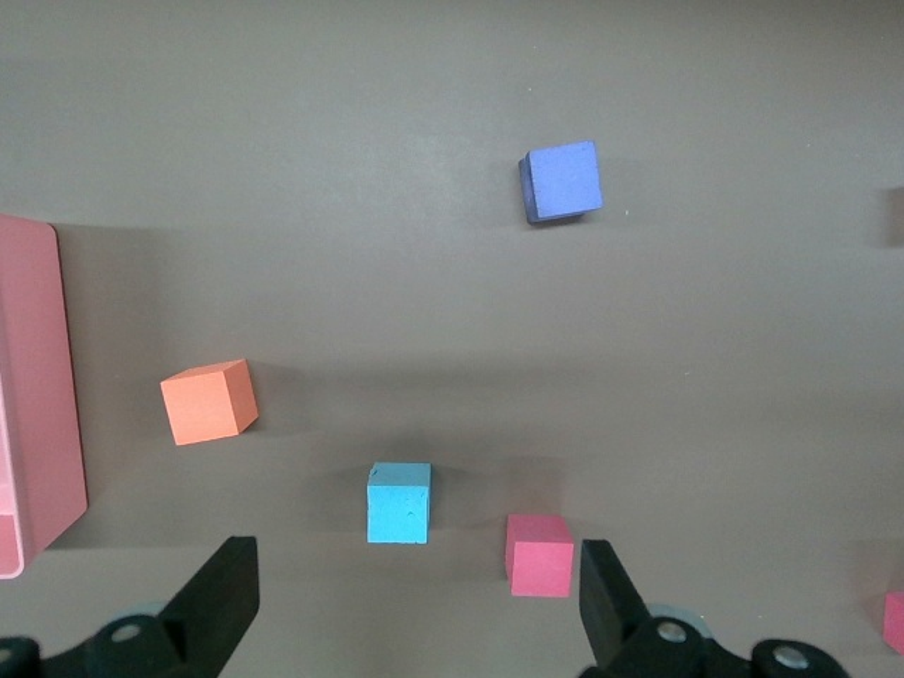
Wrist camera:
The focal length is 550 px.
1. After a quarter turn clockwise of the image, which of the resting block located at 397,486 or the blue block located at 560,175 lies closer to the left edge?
the resting block
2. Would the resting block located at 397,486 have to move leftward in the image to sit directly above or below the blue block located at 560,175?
no
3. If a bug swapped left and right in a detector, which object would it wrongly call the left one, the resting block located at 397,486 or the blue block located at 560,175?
the blue block
